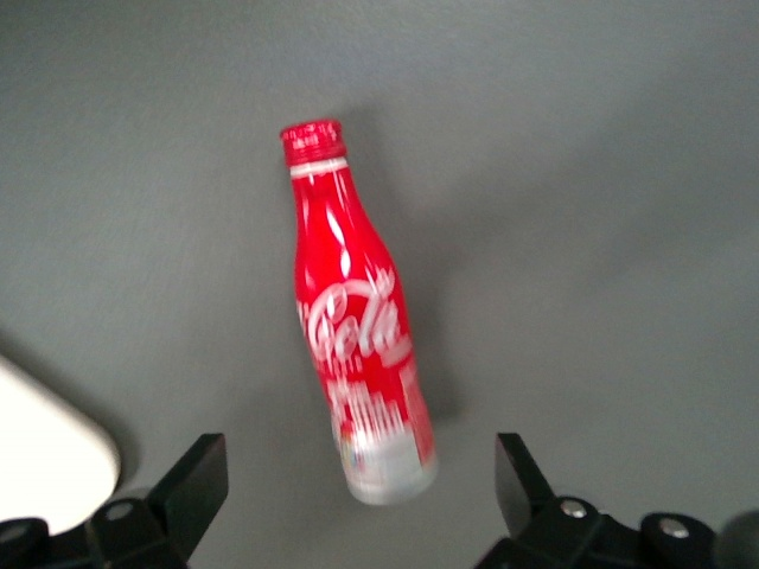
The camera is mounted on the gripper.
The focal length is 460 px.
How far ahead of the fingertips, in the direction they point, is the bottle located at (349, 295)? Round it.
About 0.05 m, forward only.

